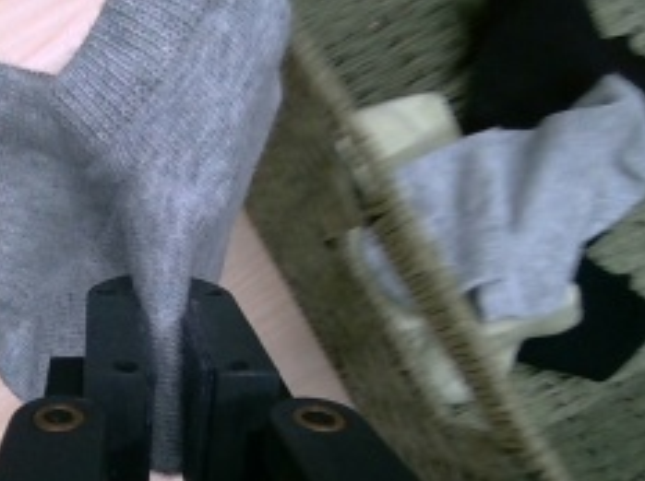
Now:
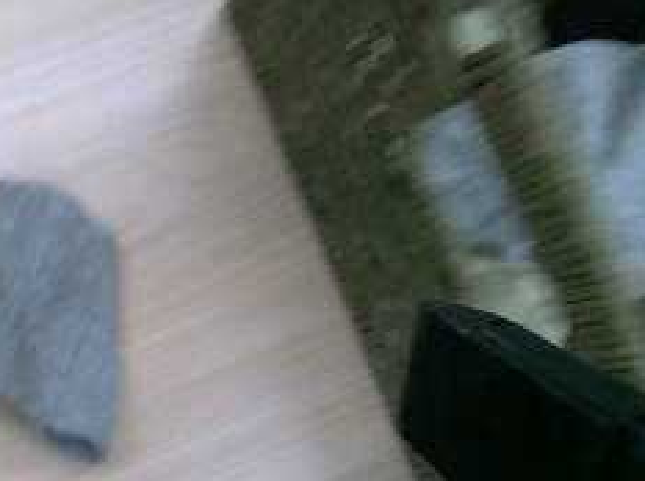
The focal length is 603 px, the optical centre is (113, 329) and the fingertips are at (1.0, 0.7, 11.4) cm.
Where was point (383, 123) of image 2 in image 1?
[321, 226]
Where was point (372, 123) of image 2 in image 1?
[314, 225]
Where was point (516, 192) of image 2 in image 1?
[413, 294]
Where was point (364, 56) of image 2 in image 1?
[298, 179]
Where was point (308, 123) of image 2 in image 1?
[270, 215]
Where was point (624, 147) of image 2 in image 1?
[525, 216]
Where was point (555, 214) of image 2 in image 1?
[440, 311]
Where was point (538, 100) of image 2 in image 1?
[412, 235]
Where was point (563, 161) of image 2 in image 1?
[435, 277]
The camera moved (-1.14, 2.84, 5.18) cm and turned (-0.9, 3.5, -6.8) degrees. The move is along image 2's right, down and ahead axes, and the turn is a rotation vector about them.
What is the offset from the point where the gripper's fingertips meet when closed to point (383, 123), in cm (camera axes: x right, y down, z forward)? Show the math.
Same point in image 1: (321, 226)
Lens distortion: small
With the camera's turn undone = (321, 226) rotated by (0.9, -3.5, 6.8) degrees = (292, 241)
Parallax in y = 241 − 123 = 118 px
Pixels from centre = 241 − 329 = -88 px
Depth = (focal length × move down − pixels from centre × move ahead) ÷ parallax = (603 × 2.84 − (-88) × 5.18) ÷ 118 = (1712.52 − (-455.84)) ÷ 118 = 2168.36 ÷ 118 = 18.4 cm
Right of the camera = (x − centre x) × depth ÷ focal length = (383 − 113) × 18.4 ÷ 603 = 8.2 cm
Down from the camera = (y − centre y) × depth ÷ focal length = (123 − 329) × 18.4 ÷ 603 = -6.3 cm
From the fingertips = (right, down, depth) − fingertips = (8.2, -6.3, 18.4) − (1.0, 0.7, 11.4) = (7.2, -7.0, 7.0) cm
Would closing now pinch that exact spot? no
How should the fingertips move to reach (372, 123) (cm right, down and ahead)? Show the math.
Same point in image 1: (314, 225)
Lens distortion: small
With the camera's turn undone = (314, 225) rotated by (0.9, -3.5, 6.8) degrees = (286, 239)
Parallax in y = 239 − 123 = 116 px
Pixels from centre = 239 − 329 = -90 px
Depth = (focal length × move down − pixels from centre × move ahead) ÷ parallax = (603 × 2.84 − (-90) × 5.18) ÷ 116 = (1712.52 − (-466.2)) ÷ 116 = 2178.72 ÷ 116 = 18.8 cm
Right of the camera = (x − centre x) × depth ÷ focal length = (372 − 113) × 18.8 ÷ 603 = 8.1 cm
Down from the camera = (y − centre y) × depth ÷ focal length = (123 − 329) × 18.8 ÷ 603 = -6.4 cm
From the fingertips = (right, down, depth) − fingertips = (8.1, -6.4, 18.8) − (1.0, 0.7, 11.4) = (7.1, -7.1, 7.4) cm
Would closing now pinch that exact spot? no
